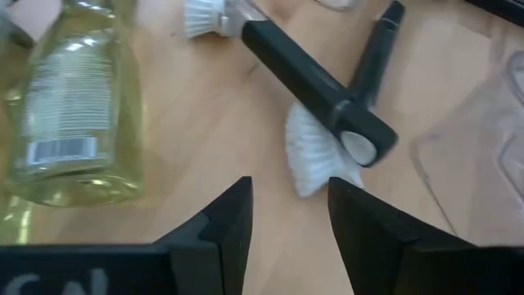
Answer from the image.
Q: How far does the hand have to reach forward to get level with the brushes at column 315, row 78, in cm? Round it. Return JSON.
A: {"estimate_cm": 12}
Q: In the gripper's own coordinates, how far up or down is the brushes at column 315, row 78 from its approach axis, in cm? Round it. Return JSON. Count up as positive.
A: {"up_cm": 3}
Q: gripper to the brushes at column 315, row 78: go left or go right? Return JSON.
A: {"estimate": "right"}
